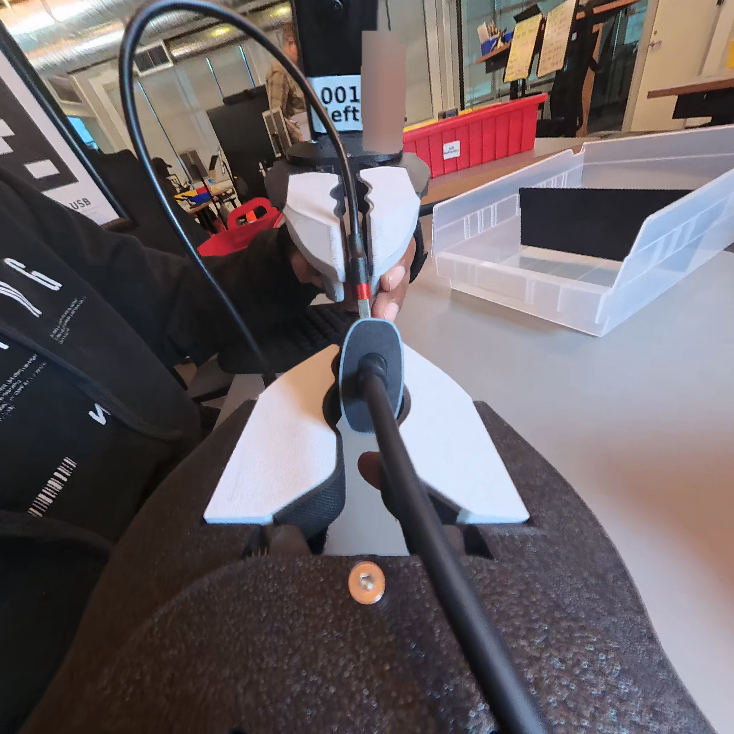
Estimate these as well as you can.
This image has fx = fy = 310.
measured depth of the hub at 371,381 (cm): 7.6
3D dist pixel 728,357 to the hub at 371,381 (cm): 30.0
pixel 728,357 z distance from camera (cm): 22.4
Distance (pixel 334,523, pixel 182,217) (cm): 116.3
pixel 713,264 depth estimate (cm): 31.5
